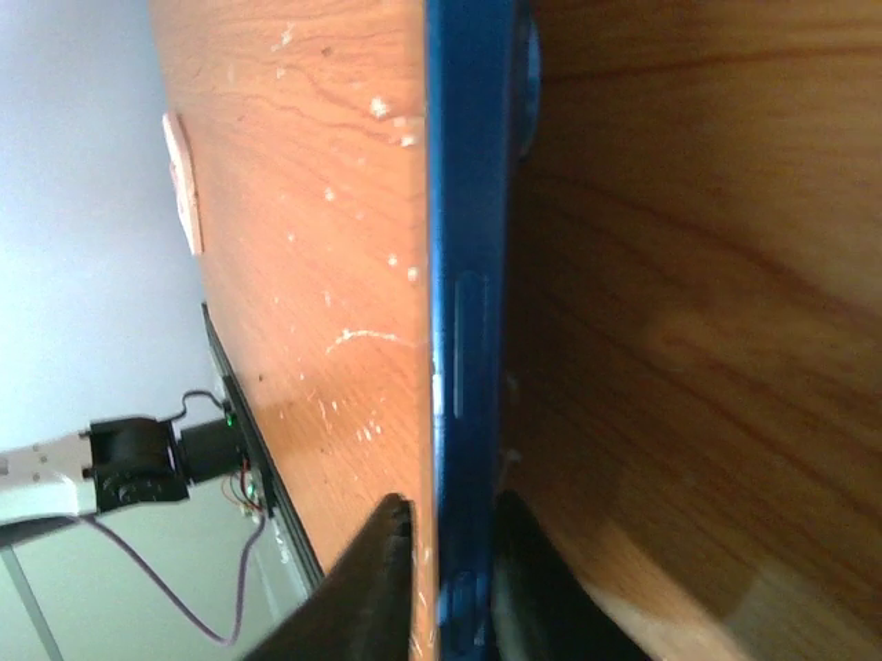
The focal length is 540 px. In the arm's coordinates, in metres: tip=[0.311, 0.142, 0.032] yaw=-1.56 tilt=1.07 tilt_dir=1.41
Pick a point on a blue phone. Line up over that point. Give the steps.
Blue phone: pixel (483, 44)
Going straight down, the gripper lands at: (554, 473)
Error right in the image ≈ 0.019 m, ignoring height (the point only appears left of the landing spot because of the viewpoint)
Error up in the image ≈ 0.072 m
Image right, in the arm's axes = (cos(yaw), sin(yaw)) = (cos(-1.56), sin(-1.56)) = (0.011, -1.000)
Image up, in the arm's axes = (-sin(yaw), cos(yaw)) = (1.000, 0.011)
Move = error right × image right + error up × image up = 0.019 × (0.011, -1.000) + 0.072 × (1.000, 0.011) = (0.072, -0.018) m
New position = tip + move = (0.311, 0.142) + (0.072, -0.018) = (0.383, 0.124) m
Length of the move = √(0.072² + (-0.018)²) = 0.074 m
Lined up before the move (within 0.02 m)? 0.074 ≥ 0.02, so no
